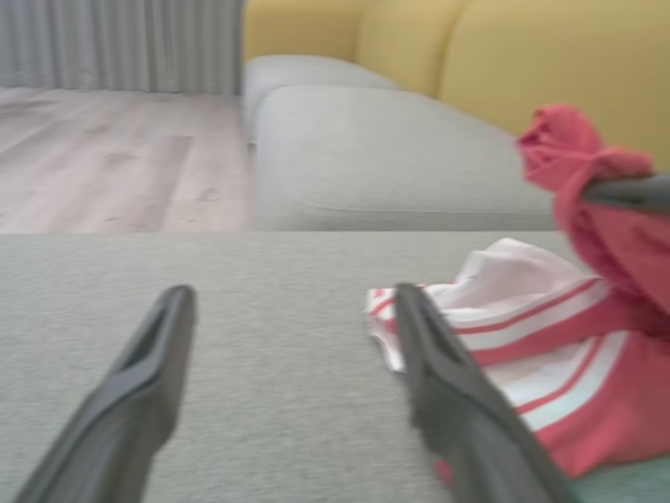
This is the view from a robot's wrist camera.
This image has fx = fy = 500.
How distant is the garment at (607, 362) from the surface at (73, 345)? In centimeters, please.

About 28.5 cm.

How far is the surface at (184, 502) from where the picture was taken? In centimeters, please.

About 19.1 cm.

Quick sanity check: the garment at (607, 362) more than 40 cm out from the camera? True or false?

False.

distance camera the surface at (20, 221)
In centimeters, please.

About 129.5 cm.

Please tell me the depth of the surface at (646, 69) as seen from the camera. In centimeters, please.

About 85.5 cm.

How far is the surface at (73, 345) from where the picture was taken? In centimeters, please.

About 26.8 cm.

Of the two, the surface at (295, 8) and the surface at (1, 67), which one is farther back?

The surface at (1, 67).

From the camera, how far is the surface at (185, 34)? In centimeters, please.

About 339.8 cm.

